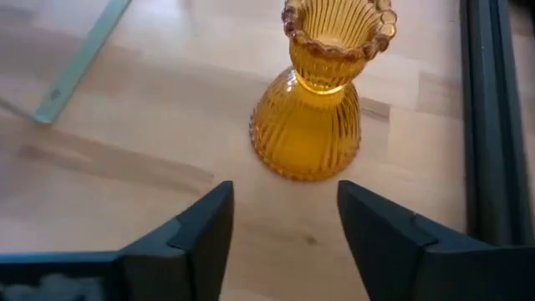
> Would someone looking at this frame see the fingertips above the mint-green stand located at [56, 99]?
No.
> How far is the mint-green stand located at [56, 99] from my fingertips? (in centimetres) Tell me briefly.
18.0 cm in a straight line.
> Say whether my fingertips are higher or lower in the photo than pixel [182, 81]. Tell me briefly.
In the photo, the fingertips appear lower than pixel [182, 81].
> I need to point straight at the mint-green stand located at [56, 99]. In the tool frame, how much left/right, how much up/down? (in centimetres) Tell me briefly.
Go 15.5 cm to the left and 2.2 cm up.
